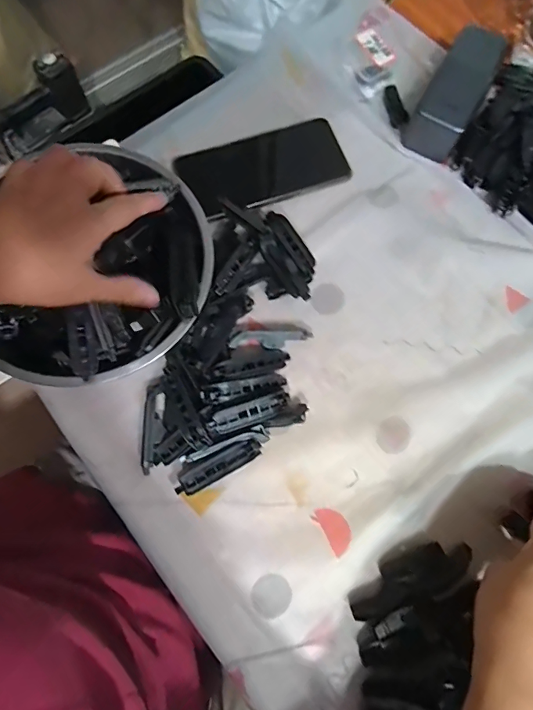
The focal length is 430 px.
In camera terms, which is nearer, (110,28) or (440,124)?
(440,124)

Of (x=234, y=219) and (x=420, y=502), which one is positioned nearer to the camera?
(x=420, y=502)

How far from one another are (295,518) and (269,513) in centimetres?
2.2

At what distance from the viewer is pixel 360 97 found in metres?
0.46

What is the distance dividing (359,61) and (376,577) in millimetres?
516

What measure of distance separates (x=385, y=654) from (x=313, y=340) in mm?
256

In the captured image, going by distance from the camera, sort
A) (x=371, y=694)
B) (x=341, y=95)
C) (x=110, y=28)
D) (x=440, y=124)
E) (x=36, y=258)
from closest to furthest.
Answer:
(x=36, y=258), (x=371, y=694), (x=440, y=124), (x=341, y=95), (x=110, y=28)

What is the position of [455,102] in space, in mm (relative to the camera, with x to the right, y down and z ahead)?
(180, -241, 412)

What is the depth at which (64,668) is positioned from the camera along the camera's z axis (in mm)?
220

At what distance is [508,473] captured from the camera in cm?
37.2

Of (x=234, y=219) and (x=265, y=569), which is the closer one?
(x=265, y=569)

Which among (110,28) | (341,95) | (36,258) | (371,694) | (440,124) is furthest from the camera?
(110,28)

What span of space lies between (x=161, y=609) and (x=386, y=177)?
17.91 inches

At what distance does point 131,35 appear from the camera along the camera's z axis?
121.6 centimetres

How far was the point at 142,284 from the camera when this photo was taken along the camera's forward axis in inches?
12.34

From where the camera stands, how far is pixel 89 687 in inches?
9.03

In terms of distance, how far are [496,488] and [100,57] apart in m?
1.45

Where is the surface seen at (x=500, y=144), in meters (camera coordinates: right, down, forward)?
(0.239, -0.215, 0.441)

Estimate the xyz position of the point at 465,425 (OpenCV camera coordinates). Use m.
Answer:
(0.176, 0.062, 0.381)

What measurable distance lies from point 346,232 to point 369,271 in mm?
45

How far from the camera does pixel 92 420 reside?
0.38 m

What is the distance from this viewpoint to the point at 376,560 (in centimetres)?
35.3

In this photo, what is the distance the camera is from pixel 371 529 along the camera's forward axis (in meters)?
0.35
